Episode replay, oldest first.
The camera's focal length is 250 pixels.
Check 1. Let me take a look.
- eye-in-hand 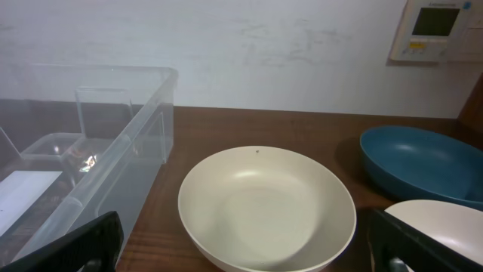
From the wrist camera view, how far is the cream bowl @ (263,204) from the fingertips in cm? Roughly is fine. The cream bowl @ (263,204) is 26 cm away.
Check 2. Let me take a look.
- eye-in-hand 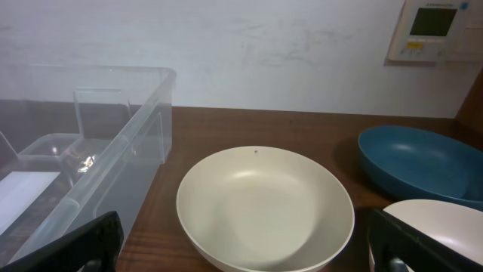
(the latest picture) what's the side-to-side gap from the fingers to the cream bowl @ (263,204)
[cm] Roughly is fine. Roughly 3 cm right for the cream bowl @ (263,204).
